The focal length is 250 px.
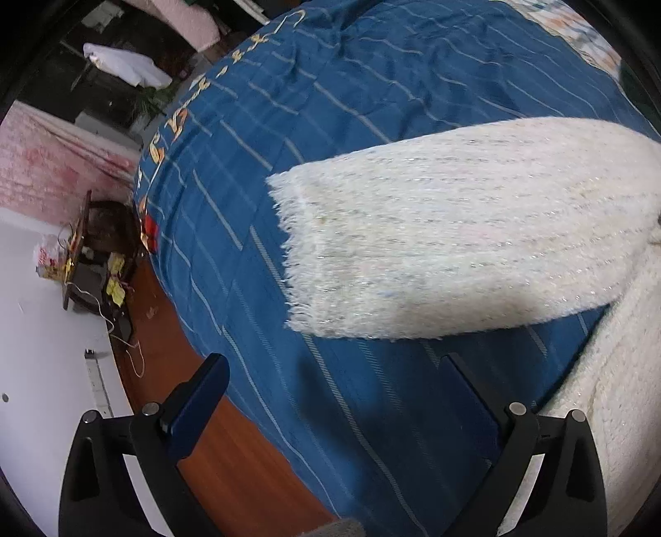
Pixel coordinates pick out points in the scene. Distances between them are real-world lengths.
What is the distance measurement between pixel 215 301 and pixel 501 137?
27.0cm

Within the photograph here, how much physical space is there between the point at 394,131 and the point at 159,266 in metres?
0.319

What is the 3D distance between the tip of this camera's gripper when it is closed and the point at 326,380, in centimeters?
4.4

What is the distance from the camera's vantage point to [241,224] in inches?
8.47

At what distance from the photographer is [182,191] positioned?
0.867ft

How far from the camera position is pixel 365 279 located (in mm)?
147

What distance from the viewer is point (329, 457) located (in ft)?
0.495

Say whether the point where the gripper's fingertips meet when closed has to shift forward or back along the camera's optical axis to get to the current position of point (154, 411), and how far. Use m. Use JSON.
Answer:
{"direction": "back", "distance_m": 0.069}

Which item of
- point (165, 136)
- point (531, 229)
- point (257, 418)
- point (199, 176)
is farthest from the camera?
point (165, 136)

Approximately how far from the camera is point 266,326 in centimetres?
18.8

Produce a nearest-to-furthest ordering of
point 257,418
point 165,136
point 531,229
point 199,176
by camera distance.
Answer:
1. point 531,229
2. point 257,418
3. point 199,176
4. point 165,136

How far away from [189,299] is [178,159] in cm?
20.7

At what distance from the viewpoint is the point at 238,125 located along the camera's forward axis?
24.9cm

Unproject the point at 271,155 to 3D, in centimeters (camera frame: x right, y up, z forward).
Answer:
(-5.3, 12.0, 21.9)

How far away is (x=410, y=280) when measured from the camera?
0.139 metres

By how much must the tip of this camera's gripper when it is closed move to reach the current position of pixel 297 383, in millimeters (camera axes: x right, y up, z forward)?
(-21, -37, 38)

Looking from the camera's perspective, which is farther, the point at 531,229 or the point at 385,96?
the point at 385,96

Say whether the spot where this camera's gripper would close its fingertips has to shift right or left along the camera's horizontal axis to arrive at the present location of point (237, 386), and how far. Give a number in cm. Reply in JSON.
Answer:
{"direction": "left", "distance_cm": 7.7}

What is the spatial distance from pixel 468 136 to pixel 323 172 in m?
0.109

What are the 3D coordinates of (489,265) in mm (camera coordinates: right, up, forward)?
(92, 9, 124)

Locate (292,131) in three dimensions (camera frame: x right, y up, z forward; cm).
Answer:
(-3.4, 14.7, 21.7)

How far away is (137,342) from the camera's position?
3.313ft

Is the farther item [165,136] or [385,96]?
[165,136]

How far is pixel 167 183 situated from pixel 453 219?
0.343m

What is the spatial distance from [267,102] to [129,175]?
5.104 ft

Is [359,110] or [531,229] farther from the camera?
[359,110]

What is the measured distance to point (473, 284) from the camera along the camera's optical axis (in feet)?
0.418
